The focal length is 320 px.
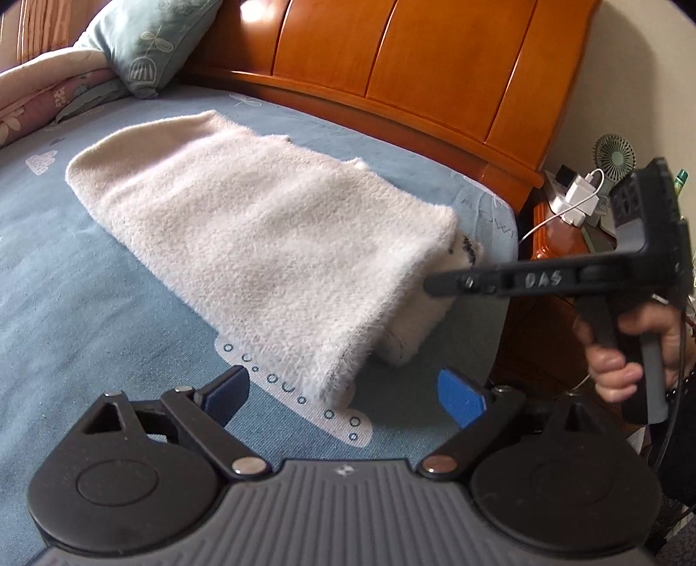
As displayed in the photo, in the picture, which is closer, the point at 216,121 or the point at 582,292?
the point at 582,292

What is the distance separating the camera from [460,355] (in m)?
0.270

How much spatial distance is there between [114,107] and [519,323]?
1026 millimetres

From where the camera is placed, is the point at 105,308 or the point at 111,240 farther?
the point at 111,240

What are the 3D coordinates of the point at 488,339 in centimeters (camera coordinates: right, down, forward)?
(13.7, 4.3, 29.0)

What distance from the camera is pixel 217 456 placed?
0.209 feet

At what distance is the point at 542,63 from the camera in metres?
0.382

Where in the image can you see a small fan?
(615, 157)

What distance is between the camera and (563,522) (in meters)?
0.035

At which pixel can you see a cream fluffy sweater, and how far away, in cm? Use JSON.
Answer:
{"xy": [269, 244], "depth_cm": 25.4}

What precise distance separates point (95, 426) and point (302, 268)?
0.190 m

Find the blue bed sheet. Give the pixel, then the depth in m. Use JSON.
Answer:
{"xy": [87, 313], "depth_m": 0.212}

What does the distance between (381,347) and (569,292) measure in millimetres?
132

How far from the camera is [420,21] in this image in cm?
44.3

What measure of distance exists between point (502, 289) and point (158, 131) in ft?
1.553

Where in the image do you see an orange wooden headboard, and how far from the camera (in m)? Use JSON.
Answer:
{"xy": [434, 65], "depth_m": 0.481}

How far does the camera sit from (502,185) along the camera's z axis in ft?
1.745

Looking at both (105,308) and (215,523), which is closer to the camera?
(215,523)

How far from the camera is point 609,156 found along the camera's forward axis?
405 millimetres

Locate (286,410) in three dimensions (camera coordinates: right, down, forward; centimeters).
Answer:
(-4.0, 7.9, 21.0)

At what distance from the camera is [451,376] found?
5.17 inches
